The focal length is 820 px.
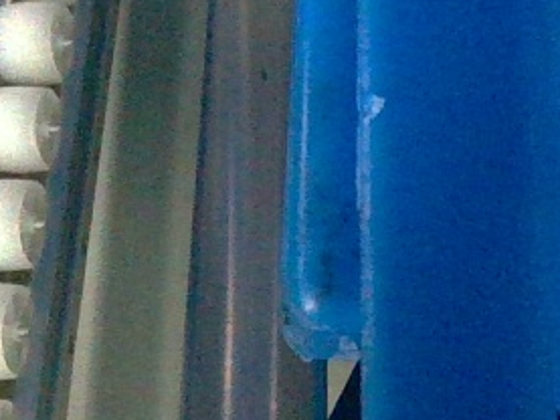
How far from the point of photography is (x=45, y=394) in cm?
27.1

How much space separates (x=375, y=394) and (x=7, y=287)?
227 mm

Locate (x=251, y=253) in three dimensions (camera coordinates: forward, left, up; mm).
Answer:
(267, 9, -14)

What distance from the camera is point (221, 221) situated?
0.28 metres

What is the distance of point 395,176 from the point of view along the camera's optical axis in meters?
0.07

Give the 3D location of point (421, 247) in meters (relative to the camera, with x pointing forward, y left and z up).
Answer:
(0.066, -0.012, -0.003)

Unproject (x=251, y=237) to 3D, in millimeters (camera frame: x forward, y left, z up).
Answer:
(270, 9, -9)

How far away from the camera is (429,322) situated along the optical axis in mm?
65

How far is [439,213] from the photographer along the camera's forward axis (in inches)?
2.61

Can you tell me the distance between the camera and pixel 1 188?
27.6cm

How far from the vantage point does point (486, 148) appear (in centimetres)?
6.7

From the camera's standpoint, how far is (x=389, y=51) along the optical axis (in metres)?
0.07

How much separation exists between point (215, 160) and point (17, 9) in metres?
0.09

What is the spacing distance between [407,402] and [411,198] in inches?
0.64

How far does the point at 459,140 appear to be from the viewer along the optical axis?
6.7cm

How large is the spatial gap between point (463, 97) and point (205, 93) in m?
0.25
